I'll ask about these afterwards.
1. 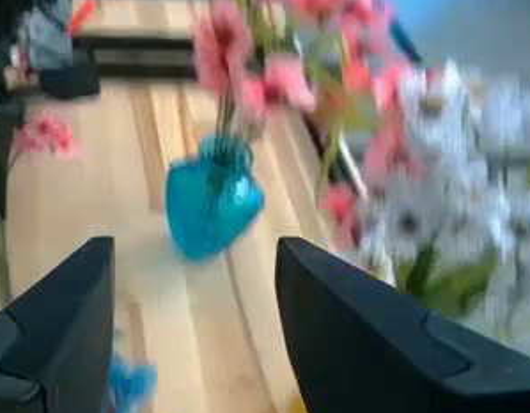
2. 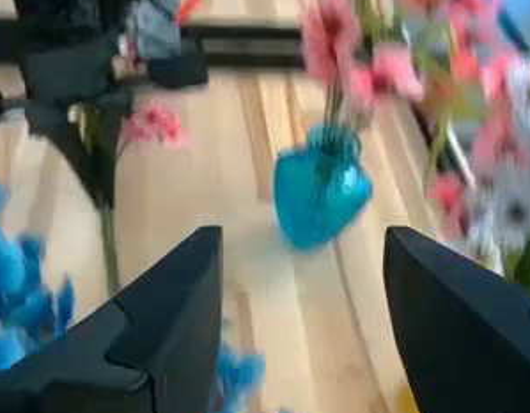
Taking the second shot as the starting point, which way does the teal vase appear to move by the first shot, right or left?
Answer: Left
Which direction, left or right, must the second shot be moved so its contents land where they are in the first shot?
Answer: Left
